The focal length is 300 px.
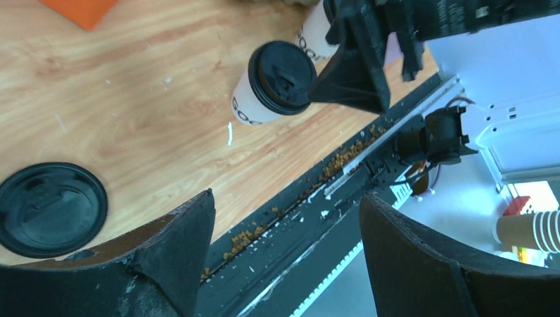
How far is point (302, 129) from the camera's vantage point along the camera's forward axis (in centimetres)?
49.5

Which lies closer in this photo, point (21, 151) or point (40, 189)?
point (40, 189)

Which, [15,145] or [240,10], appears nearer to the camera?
[15,145]

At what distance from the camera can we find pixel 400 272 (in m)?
0.091

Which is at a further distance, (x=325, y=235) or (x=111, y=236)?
(x=325, y=235)

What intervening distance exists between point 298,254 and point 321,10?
354mm

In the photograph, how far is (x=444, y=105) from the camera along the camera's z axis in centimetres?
70.2

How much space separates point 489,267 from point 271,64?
31.3cm

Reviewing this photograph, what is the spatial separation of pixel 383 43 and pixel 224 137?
0.888 ft

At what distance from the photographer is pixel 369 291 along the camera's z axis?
1.643ft

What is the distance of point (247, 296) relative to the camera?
1.330 feet

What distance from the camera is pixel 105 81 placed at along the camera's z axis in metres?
0.372

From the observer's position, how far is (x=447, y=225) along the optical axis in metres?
0.628

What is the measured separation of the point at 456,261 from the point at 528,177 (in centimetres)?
86.7

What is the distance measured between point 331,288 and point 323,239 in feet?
0.250

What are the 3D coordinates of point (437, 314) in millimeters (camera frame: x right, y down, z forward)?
(37, 36, 68)

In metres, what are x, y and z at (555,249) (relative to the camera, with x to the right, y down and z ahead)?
(0.564, 0.186, 0.595)

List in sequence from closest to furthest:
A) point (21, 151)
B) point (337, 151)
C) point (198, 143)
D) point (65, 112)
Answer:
point (21, 151)
point (65, 112)
point (198, 143)
point (337, 151)

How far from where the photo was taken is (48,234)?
30.1 centimetres

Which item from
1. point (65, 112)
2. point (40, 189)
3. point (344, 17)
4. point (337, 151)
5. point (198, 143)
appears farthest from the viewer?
point (337, 151)

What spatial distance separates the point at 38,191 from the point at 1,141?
7.2 centimetres

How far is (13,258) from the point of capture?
0.304 m

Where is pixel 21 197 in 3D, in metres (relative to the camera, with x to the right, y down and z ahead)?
(-0.245, 0.037, 0.292)
